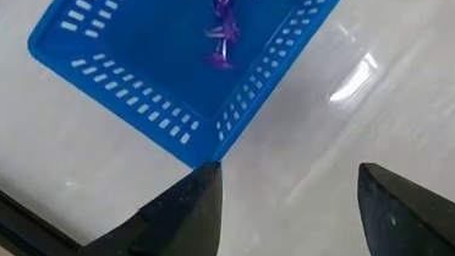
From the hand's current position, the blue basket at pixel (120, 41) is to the left.
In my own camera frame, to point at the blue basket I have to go up.
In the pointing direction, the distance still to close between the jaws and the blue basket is 14.8 centimeters.
